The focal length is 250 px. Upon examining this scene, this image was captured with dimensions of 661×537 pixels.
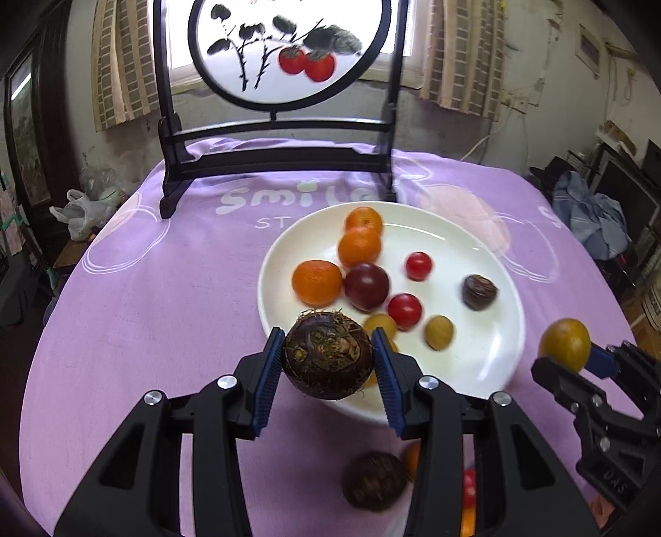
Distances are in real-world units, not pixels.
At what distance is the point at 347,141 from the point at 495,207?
2.397 feet

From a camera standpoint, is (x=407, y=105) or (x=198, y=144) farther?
(x=407, y=105)

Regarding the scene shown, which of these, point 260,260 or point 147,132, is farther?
point 147,132

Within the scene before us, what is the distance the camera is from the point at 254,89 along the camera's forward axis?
28.4 centimetres

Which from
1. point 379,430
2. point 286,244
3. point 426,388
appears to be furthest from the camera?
point 286,244

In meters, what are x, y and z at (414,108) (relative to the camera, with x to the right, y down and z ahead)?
(0.344, -0.648, 0.810)

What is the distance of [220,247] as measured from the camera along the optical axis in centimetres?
27.6

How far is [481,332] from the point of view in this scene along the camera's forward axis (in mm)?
211

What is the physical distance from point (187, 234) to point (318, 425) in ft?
0.89

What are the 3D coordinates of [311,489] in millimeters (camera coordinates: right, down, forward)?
(-11, 150, 127)

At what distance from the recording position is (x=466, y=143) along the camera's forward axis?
2.930 ft

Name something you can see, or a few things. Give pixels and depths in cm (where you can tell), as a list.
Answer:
- dark-framed round painted screen (289,50)
- lilac printed cloth (165,289): 23.0 cm

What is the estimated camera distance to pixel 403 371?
0.280 ft

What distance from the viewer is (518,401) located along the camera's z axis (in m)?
0.16

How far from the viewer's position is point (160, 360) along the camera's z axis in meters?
0.18

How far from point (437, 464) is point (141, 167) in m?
1.30

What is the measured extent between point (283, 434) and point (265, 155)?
14.43 inches

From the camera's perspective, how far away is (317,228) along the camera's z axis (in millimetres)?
277
